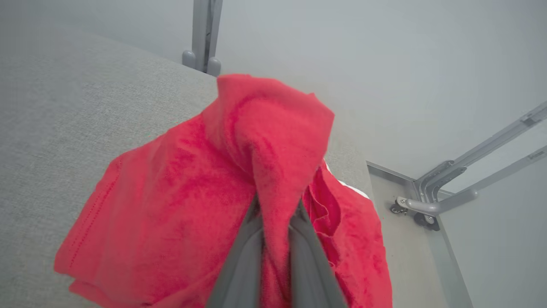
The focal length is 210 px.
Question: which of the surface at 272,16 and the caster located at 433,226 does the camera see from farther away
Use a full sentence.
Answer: Of the surface at 272,16 and the caster located at 433,226, the one farther from the camera is the caster located at 433,226.

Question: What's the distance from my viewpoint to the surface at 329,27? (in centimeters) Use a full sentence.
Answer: The depth of the surface at 329,27 is 54.1 centimetres.

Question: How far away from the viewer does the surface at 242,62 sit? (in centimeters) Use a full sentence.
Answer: The distance from the camera to the surface at 242,62 comes out to 64.6 centimetres.

